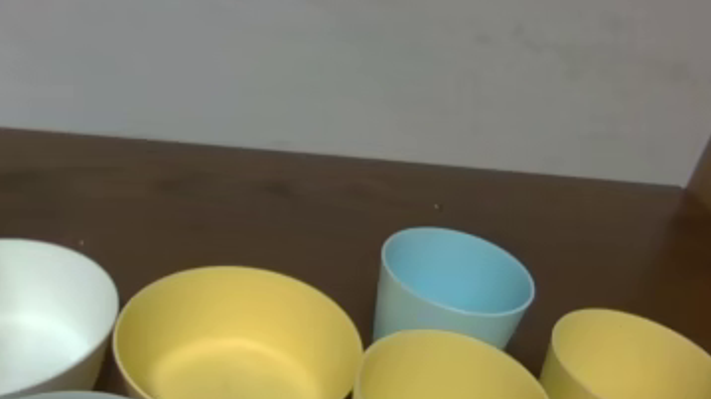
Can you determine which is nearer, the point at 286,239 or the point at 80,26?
the point at 286,239

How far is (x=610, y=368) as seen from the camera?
31.8cm

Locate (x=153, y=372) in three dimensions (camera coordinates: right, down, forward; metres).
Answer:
(-0.104, 0.089, 0.319)

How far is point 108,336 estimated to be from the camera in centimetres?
28.1

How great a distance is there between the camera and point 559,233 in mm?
571

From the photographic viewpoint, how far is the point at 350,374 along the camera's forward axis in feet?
1.030

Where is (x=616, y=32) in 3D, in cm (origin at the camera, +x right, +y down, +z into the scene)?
(23.6, -15.1, 61.7)

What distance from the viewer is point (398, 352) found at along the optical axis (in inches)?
10.38

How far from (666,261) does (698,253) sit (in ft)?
0.159

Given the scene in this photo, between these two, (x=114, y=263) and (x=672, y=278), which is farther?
(x=672, y=278)

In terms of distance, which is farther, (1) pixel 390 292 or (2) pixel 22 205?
(2) pixel 22 205

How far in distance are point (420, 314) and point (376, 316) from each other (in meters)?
0.045

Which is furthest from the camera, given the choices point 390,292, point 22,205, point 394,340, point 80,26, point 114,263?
point 80,26

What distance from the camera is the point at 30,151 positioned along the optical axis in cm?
52.8

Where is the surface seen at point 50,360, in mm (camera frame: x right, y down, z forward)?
(-159, 84, 319)

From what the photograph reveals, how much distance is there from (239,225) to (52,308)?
0.173 meters

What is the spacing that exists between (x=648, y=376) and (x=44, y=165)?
17.95 inches

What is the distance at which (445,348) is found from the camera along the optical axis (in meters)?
0.269

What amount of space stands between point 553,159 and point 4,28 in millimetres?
522

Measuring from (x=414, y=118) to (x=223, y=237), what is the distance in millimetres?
242

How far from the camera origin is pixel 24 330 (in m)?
0.330

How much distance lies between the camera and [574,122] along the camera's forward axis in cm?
65.4

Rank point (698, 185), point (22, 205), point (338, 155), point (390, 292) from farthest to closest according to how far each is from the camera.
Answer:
point (698, 185) → point (338, 155) → point (22, 205) → point (390, 292)
